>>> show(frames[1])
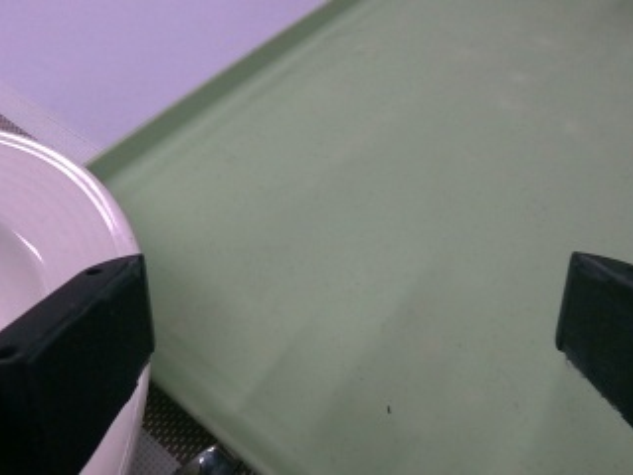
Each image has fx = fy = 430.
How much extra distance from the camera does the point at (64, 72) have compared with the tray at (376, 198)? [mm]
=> about 64mm
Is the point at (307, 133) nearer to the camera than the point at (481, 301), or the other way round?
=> the point at (481, 301)
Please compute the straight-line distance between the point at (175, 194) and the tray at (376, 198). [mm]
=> about 92mm
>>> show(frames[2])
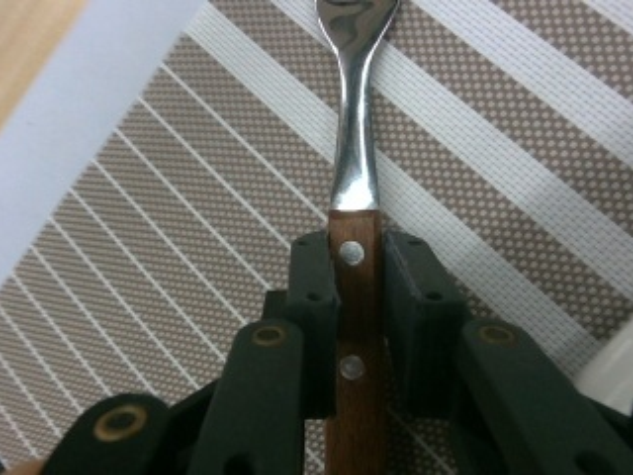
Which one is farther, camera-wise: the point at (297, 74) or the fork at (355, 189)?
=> the point at (297, 74)
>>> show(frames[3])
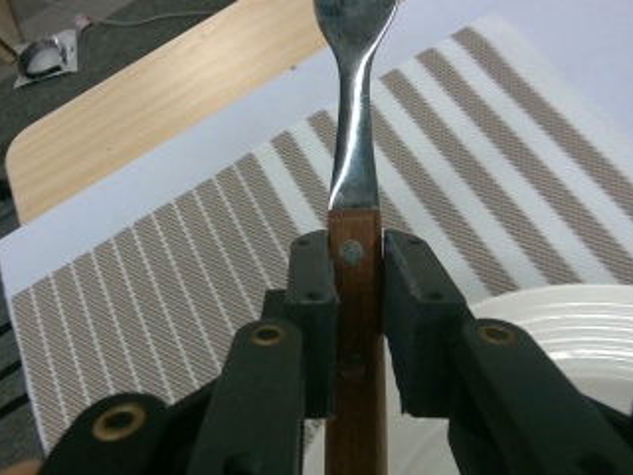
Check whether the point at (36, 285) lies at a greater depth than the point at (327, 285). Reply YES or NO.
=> YES
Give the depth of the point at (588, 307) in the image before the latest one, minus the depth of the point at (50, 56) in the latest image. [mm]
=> -1261mm
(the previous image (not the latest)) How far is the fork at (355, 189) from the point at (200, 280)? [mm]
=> about 61mm
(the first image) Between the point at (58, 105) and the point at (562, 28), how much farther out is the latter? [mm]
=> about 58mm
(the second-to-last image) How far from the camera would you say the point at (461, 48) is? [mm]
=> about 111mm
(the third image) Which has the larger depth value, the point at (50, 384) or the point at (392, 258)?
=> the point at (50, 384)
